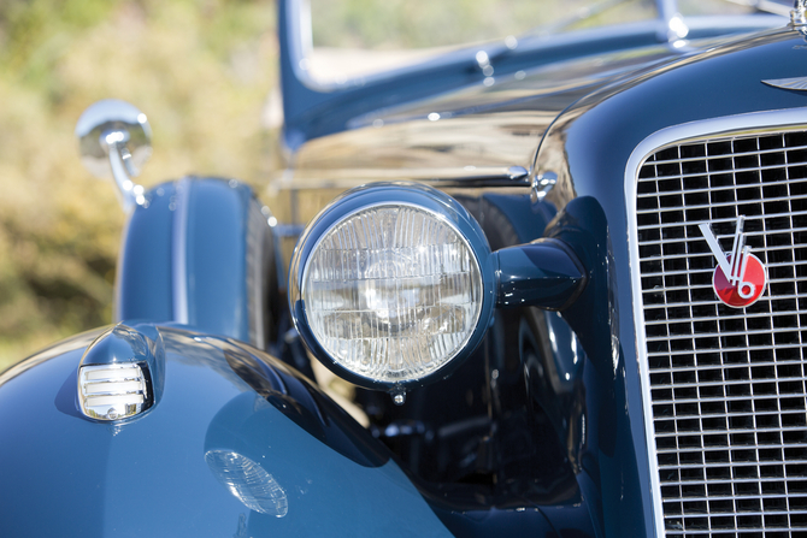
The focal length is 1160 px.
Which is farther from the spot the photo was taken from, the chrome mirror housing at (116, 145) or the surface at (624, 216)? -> chrome mirror housing at (116, 145)
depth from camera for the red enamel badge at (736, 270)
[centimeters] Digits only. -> 127.2
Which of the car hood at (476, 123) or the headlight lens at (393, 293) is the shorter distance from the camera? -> headlight lens
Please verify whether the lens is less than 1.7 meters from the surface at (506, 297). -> Yes
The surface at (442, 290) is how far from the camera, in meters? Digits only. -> 1.286
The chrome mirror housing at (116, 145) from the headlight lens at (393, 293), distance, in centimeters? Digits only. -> 93.5
